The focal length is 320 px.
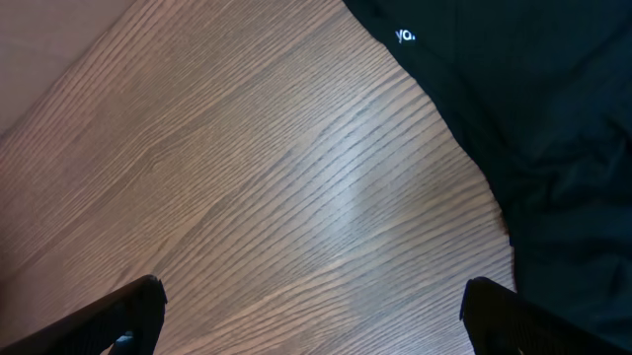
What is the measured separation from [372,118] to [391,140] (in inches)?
1.12

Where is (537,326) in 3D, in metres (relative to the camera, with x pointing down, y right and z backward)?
(0.031, 0.046, -0.065)

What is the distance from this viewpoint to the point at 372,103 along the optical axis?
31.7 centimetres

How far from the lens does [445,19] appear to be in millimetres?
277

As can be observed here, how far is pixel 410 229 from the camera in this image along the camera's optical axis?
1.037ft

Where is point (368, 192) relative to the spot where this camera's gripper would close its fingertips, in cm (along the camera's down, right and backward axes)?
(-1.8, 5.6, -22.9)

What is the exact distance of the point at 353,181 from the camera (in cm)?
32.7

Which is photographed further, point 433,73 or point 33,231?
point 33,231

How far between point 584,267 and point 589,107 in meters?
0.132

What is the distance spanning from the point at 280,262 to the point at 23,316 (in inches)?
15.98

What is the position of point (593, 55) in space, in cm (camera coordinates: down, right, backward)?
(-9.5, 22.2, -25.1)

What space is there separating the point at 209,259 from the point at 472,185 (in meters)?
0.294

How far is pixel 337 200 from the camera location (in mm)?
333

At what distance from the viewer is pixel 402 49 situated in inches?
11.70

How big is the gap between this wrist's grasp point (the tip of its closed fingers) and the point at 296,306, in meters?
0.279

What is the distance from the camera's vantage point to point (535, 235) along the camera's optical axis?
27.2 cm

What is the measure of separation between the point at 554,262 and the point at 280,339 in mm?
280

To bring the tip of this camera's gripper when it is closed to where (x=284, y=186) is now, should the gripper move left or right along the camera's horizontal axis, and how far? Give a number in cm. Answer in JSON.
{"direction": "left", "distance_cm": 3.0}

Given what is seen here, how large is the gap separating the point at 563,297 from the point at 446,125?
0.180 metres

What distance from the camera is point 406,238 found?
0.317 meters

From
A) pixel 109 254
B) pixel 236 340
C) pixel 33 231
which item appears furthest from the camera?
pixel 33 231

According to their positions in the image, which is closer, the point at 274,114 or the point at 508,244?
the point at 508,244

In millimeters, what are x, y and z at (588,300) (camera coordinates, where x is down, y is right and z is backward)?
(106, 234, -270)

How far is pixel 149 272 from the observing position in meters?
0.397

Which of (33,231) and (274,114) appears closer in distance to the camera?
(274,114)

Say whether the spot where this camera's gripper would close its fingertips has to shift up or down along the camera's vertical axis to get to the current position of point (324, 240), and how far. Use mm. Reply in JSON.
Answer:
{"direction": "down", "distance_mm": 33}

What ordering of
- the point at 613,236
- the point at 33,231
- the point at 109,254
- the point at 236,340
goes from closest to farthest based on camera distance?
the point at 613,236, the point at 236,340, the point at 109,254, the point at 33,231
